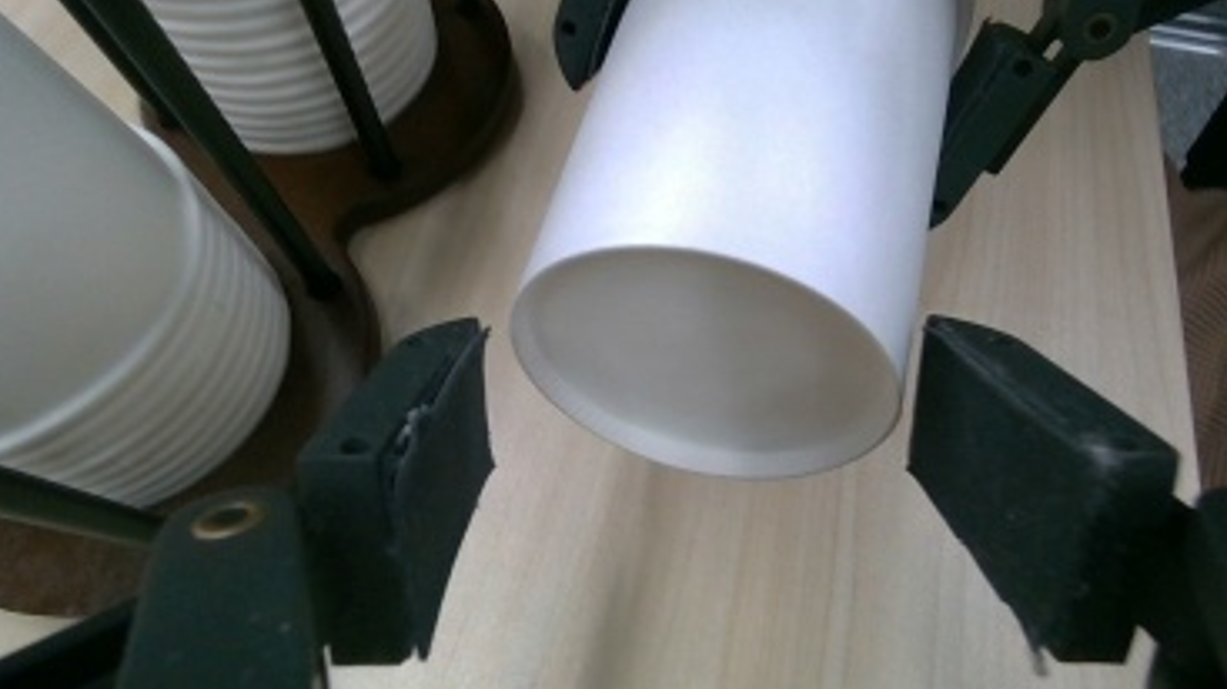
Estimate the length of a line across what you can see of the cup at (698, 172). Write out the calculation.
Physical span ≈ 5.0 cm
Edges: (571, 150), (927, 213)
Span in the image = √((927 − 571)² + (213 − 150)²) = 362 px
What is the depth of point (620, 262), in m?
0.085
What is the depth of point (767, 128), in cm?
8.8
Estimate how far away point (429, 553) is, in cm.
7.5
